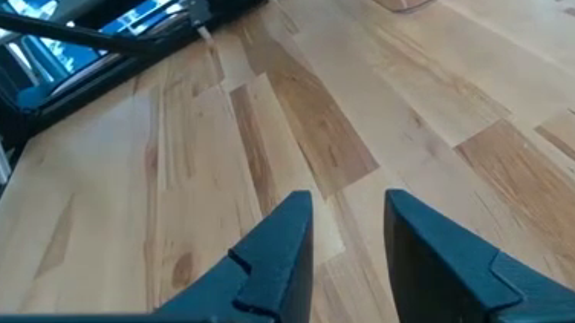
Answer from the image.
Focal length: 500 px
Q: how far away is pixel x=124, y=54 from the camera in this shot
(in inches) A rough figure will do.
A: 28 in
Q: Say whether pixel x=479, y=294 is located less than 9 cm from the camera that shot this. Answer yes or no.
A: yes
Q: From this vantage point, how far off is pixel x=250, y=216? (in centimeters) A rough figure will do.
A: 36 cm
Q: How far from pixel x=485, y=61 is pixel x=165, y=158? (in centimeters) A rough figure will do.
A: 31 cm
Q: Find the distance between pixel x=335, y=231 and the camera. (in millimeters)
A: 309 mm
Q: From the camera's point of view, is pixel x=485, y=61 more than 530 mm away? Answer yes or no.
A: no
